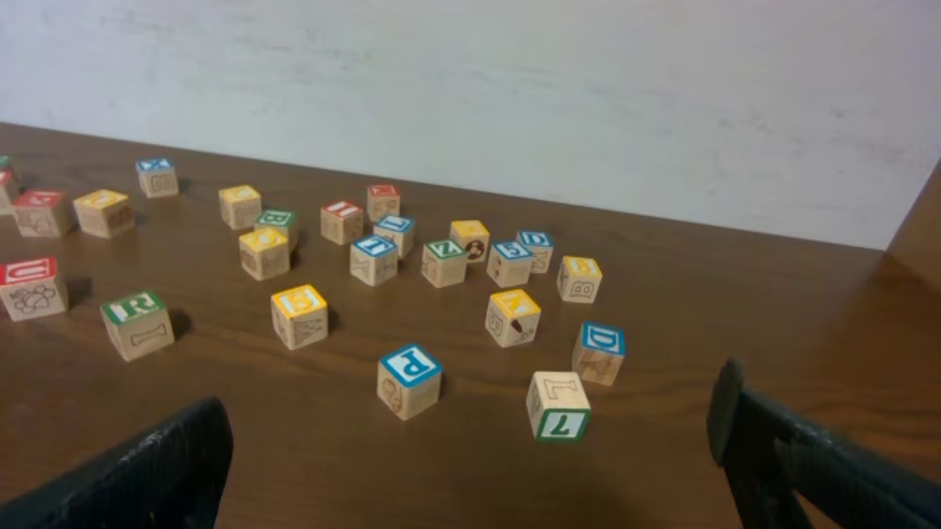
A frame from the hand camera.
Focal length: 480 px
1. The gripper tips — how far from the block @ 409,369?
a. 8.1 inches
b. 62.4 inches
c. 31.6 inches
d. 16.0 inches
a. 8.1 inches
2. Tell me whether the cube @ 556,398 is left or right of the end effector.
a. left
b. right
b. right
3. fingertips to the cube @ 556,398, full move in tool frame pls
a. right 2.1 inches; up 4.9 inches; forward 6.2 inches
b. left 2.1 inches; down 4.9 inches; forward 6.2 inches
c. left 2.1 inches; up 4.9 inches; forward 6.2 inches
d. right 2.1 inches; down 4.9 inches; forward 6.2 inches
d. right 2.1 inches; down 4.9 inches; forward 6.2 inches
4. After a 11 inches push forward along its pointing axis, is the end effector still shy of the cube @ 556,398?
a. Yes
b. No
b. No
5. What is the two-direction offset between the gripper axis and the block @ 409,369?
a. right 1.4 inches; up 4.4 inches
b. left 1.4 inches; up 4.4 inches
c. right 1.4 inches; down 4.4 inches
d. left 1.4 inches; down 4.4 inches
d. left 1.4 inches; down 4.4 inches
